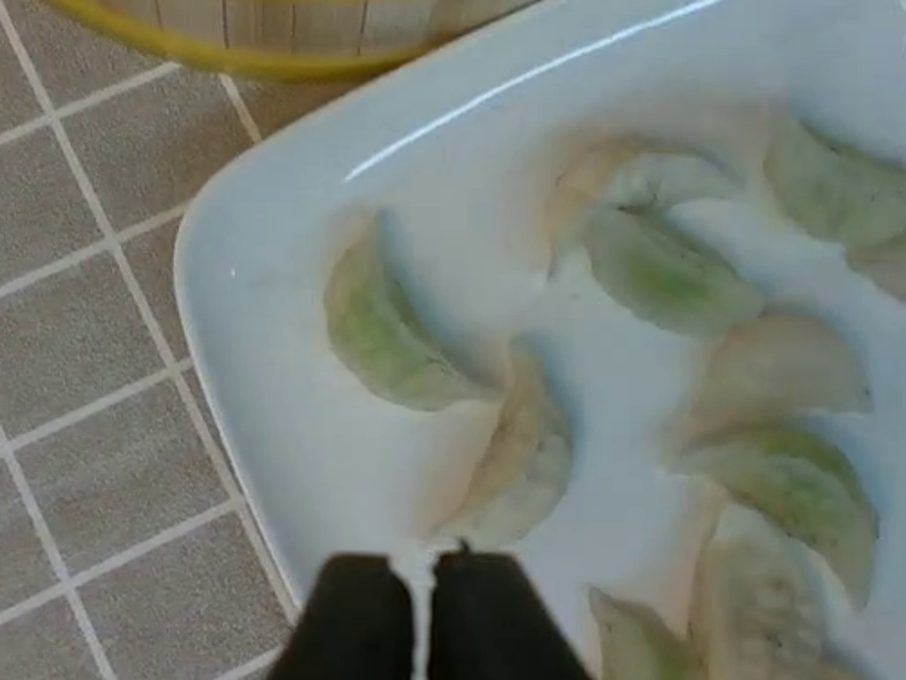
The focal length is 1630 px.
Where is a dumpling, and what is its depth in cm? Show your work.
Position in the image: (386, 348)
Opposite edges: (338, 259), (436, 408)
Size in pixels = sqrt((436 - 338)**2 + (408 - 259)**2) = 178 px
Real size ~ 4.6 cm
Distance from the camera = focal length * real size / size in pixels = 1630 * 4.6 / 178 = 42.1 cm
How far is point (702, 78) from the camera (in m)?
0.450
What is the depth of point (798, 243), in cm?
43.8
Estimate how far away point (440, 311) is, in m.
0.430
